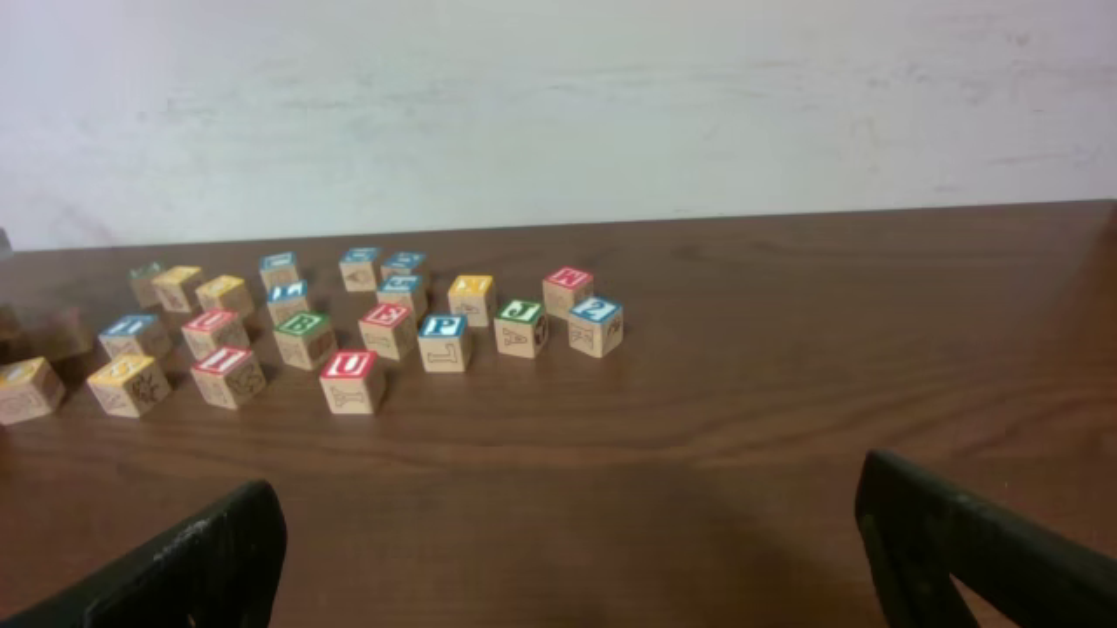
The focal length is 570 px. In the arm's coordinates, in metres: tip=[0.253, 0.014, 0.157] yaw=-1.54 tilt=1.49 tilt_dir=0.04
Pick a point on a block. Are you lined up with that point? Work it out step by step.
Block: at (130, 386)
Where the gripper would land if lowered straight down: below the picture
Offset right in the picture ≈ -0.293 m
Offset up in the picture ≈ 0.233 m
Picture right, in the arm's axes = (cos(yaw), sin(yaw)) = (cos(-1.54), sin(-1.54)) = (0.031, -1.000)
Picture up, in the arm's axes = (-sin(yaw), cos(yaw)) = (1.000, 0.031)
Move = offset right × picture right + offset up × picture up = -0.293 × (0.031, -1.000) + 0.233 × (1.000, 0.031) = (0.224, 0.300) m
Goal = tip + move = (0.253, 0.014) + (0.224, 0.300) = (0.477, 0.314) m
Length of the move = √(0.224² + 0.300²) = 0.374 m
Lined up (within 0.02 m)? 0.374 ≥ 0.02, so no
